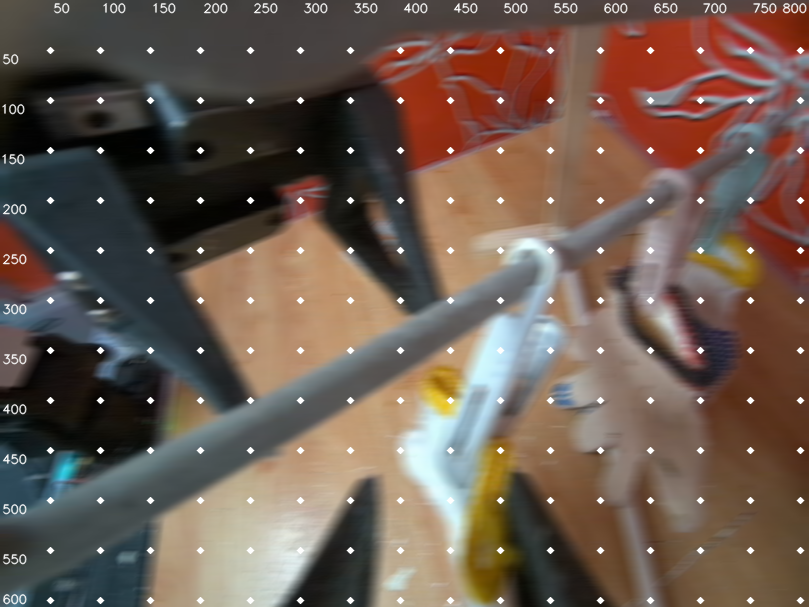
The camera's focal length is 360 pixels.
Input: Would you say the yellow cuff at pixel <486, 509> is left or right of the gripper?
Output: Right.
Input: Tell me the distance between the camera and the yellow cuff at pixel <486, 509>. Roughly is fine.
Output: 9cm.
